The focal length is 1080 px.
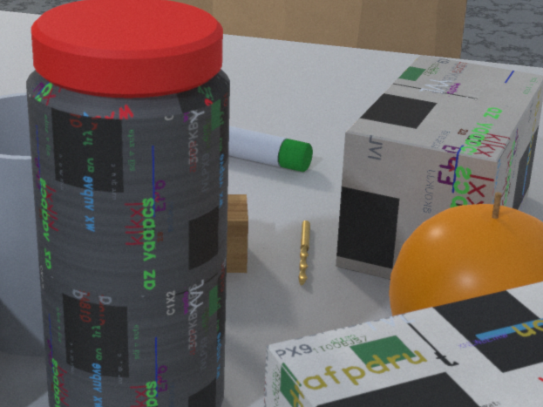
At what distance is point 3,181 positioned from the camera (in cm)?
40.5

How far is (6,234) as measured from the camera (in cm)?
41.5

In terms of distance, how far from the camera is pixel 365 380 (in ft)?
1.005

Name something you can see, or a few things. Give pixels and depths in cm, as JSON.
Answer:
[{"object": "jar", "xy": [131, 210], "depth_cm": 33.9}, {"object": "box", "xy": [434, 154], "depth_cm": 46.8}]

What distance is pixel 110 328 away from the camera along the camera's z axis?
0.359 m

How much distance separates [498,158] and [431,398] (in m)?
0.186

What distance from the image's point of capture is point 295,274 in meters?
0.505

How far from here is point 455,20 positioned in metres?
2.026

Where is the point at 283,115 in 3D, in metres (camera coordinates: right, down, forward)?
(0.008, -0.056, 0.683)

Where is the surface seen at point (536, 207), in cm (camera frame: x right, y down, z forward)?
(14.3, 0.2, 57.8)

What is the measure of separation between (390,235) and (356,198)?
0.023 m

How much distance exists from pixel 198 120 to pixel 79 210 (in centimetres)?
4.7

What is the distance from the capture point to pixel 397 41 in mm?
2068

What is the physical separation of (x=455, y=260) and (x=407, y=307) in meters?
0.027

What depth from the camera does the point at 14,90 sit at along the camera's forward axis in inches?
27.74

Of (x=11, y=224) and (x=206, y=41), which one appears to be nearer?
(x=206, y=41)
